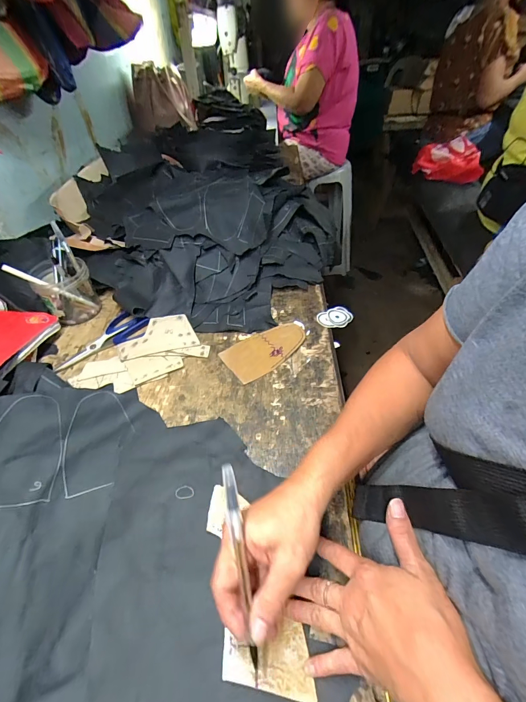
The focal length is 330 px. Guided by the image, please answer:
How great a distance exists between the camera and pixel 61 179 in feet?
2.711

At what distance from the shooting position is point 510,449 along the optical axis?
0.190m

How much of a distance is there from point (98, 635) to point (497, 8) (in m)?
2.156

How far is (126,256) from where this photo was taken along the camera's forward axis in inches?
25.98

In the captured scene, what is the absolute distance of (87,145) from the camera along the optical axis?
959mm

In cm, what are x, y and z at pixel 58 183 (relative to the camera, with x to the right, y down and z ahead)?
(-51.4, -42.2, 82.4)

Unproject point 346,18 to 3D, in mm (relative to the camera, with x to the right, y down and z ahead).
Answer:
(320, -1273, 1253)

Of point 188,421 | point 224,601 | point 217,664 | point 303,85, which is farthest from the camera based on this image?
point 303,85

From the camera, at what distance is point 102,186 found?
0.823 meters

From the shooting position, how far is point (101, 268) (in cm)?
64.5

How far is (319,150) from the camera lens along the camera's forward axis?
147.8cm

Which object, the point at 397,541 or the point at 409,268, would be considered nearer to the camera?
the point at 397,541

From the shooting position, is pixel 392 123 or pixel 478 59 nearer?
pixel 478 59

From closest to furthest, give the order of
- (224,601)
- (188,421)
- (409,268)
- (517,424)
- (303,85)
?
(517,424) → (224,601) → (188,421) → (303,85) → (409,268)

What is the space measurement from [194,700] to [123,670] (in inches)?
2.49

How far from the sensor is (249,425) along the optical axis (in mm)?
431

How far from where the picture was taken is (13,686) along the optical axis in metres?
0.264

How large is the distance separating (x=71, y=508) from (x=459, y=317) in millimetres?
431

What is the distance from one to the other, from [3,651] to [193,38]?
1.887 m

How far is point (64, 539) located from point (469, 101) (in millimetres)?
2106

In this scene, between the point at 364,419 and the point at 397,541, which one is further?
the point at 364,419

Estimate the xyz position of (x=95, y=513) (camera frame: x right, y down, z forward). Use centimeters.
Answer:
(-18.2, 17.7, 35.5)

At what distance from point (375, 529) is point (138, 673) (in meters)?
0.230
